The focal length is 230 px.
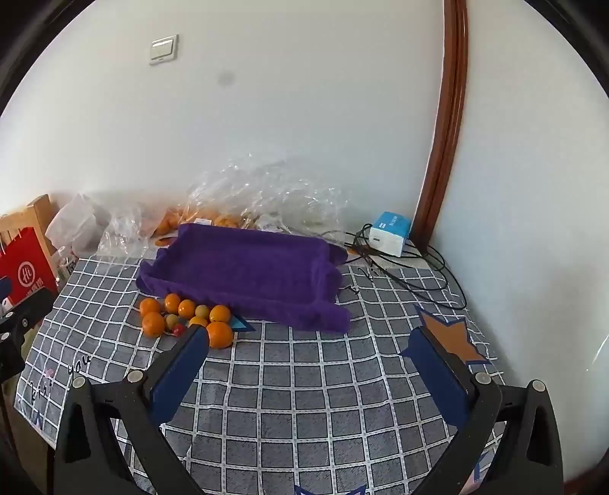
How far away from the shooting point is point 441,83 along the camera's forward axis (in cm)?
45.6

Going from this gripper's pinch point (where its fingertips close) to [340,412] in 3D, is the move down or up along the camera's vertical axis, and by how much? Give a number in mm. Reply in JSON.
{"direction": "down", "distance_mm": 157}

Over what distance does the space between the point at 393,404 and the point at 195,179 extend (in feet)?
2.254

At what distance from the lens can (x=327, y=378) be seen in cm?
29.5

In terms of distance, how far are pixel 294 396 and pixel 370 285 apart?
27.0cm

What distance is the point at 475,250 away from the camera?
0.471 metres

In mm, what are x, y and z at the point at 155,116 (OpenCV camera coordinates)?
(-431, -401, 461)

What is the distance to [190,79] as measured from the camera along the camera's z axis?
16.61 inches

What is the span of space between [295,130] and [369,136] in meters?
0.199

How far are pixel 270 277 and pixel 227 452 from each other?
0.320 m

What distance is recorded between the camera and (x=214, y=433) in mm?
207

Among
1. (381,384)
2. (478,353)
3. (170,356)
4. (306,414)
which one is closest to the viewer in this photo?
(170,356)

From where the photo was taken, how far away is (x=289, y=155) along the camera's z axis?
1.891 ft

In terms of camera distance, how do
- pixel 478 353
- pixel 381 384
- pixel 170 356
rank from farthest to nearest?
pixel 478 353, pixel 381 384, pixel 170 356

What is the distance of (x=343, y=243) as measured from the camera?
57.5 cm

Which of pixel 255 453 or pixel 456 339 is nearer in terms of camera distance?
pixel 255 453

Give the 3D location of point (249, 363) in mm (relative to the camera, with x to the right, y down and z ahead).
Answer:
(-84, 147, 301)

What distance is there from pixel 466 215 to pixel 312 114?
18.68 inches

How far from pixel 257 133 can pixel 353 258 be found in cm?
40.3

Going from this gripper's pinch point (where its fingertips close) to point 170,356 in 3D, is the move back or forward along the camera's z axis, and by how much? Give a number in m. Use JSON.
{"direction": "back", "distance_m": 0.057}

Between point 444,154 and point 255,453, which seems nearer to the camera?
point 255,453

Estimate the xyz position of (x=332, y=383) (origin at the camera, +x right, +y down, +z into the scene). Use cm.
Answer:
(3.2, 16.8, 28.8)

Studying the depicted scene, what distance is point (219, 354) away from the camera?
304 millimetres

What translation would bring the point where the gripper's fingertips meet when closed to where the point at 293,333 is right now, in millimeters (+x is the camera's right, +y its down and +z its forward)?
(-25, 79, 224)

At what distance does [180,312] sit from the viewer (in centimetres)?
33.6

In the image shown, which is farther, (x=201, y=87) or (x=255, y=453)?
(x=201, y=87)

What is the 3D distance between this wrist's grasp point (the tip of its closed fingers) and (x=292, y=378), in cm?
20.5
